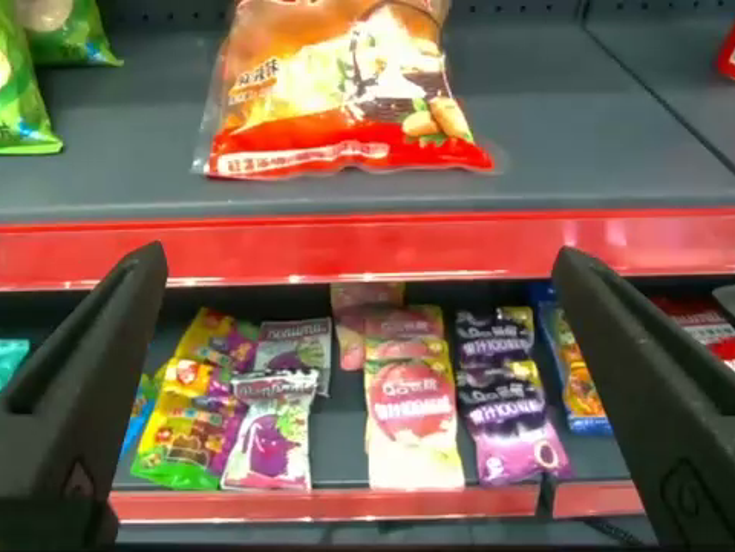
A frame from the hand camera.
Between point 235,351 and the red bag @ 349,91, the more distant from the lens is point 235,351.
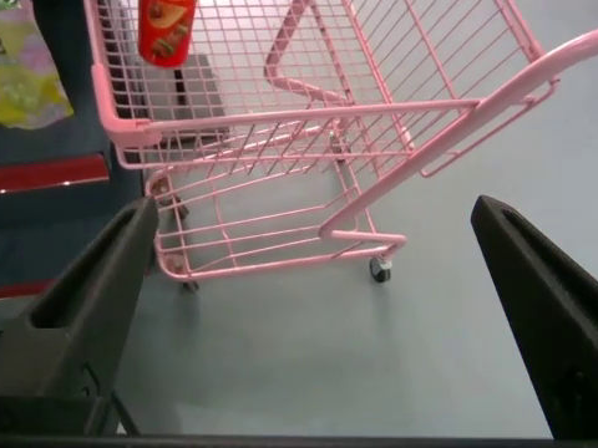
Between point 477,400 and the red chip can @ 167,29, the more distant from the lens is point 477,400.
